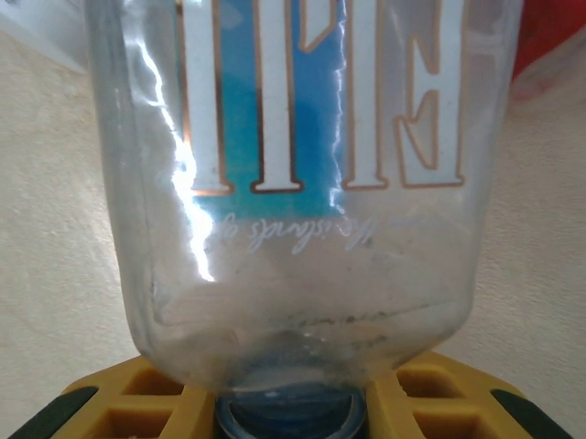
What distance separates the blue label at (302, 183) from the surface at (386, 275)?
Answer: Approximately 21 millimeters.
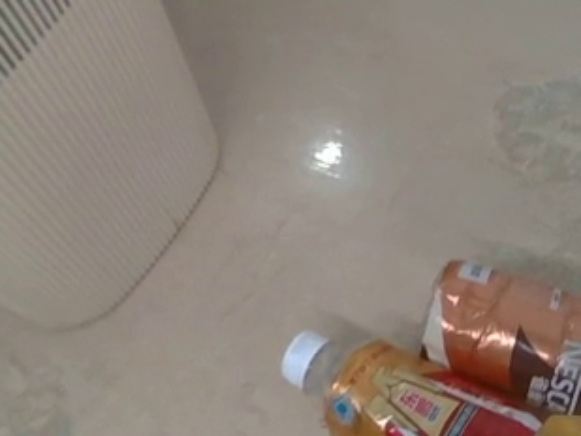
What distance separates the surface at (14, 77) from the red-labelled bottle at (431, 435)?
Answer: Approximately 256 millimeters.
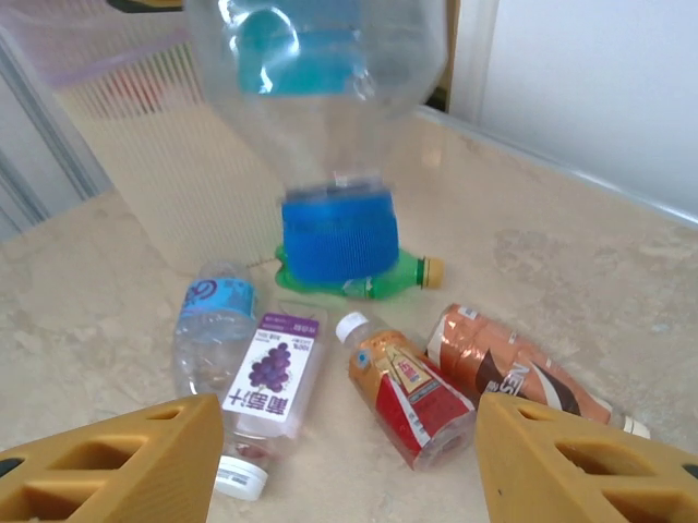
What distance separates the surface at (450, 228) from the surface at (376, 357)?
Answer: Approximately 229 millimeters.
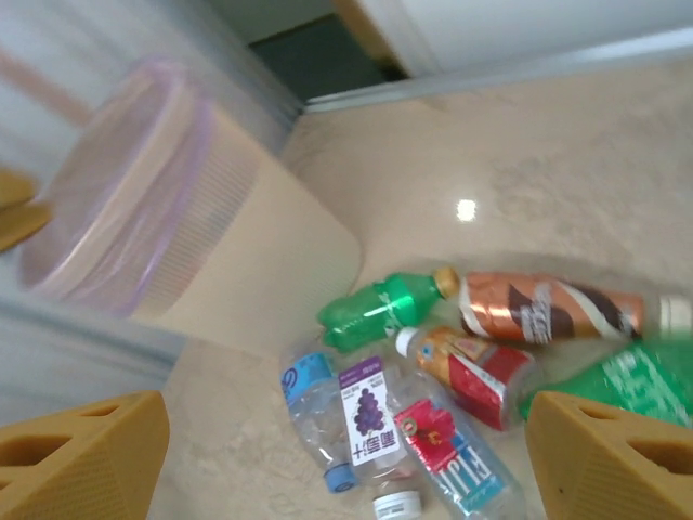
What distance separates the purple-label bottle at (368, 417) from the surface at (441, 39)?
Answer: Approximately 570 millimeters.
